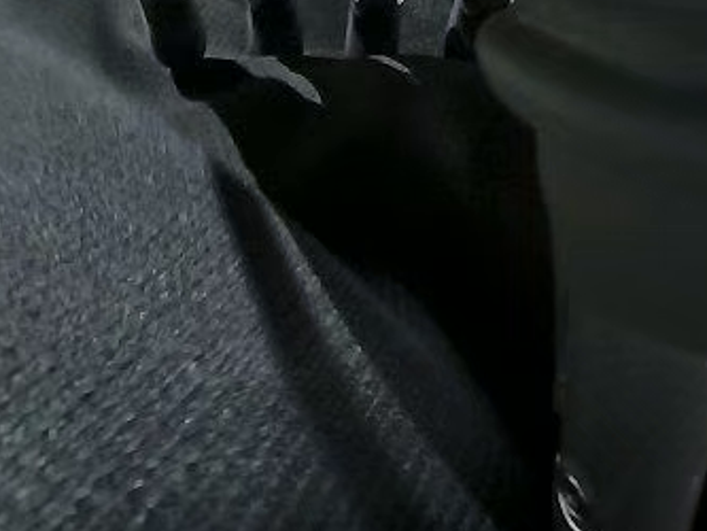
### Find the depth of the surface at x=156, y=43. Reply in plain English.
I'd say 135mm.

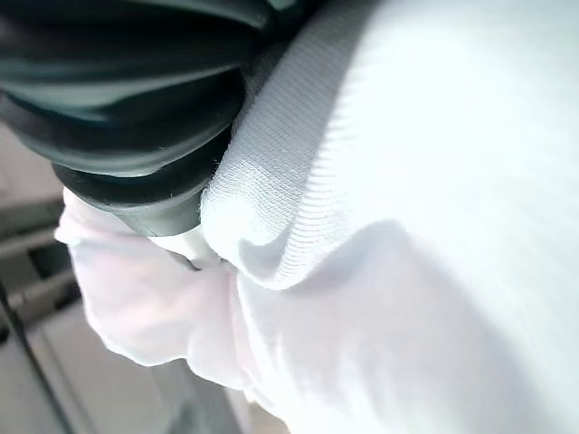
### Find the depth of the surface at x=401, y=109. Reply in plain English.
I'd say 74mm.

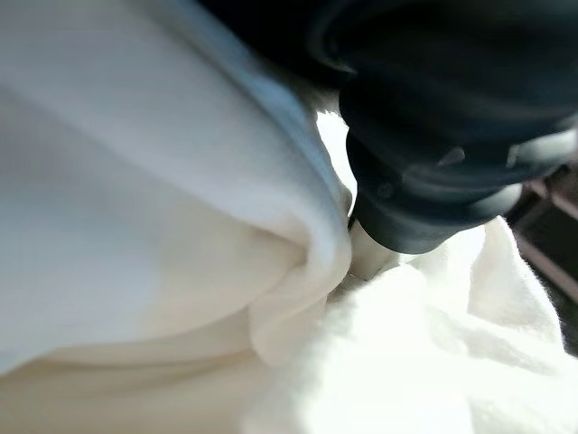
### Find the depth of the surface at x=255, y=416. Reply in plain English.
I'd say 85mm.

